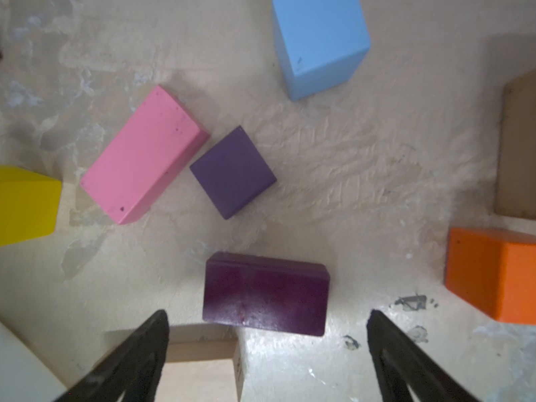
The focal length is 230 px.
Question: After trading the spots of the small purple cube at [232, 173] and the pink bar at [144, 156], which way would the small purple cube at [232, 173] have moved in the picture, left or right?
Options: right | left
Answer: left

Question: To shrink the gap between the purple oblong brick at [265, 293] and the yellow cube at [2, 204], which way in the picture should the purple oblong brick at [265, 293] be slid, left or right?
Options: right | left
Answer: left

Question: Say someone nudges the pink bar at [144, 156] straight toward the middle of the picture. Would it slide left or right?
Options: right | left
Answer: right

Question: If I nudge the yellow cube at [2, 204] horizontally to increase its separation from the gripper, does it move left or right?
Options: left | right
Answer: left

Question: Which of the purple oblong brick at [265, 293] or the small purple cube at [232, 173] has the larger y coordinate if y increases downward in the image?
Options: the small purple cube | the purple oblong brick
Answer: the purple oblong brick

